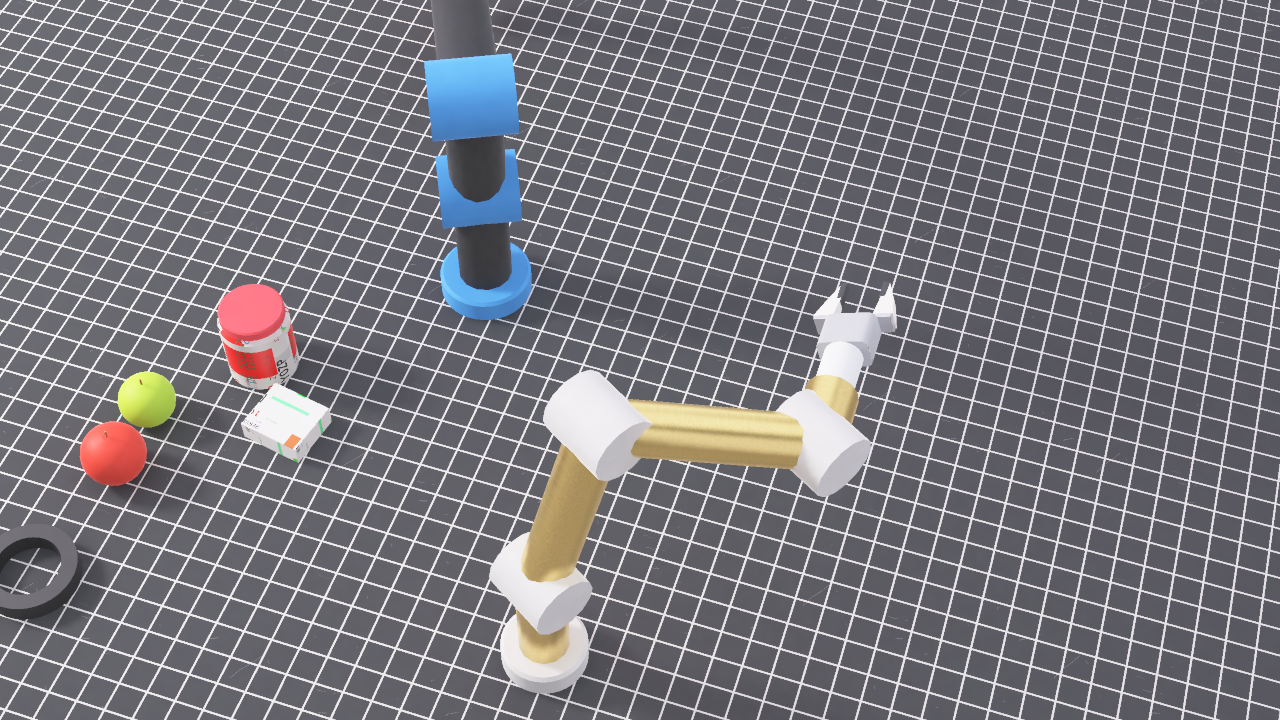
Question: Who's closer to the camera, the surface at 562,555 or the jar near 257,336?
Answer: the surface at 562,555

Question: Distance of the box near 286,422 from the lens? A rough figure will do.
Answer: 2.2 m

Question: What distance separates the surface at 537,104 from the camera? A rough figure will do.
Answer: 2.5 m

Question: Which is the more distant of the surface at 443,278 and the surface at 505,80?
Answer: the surface at 443,278

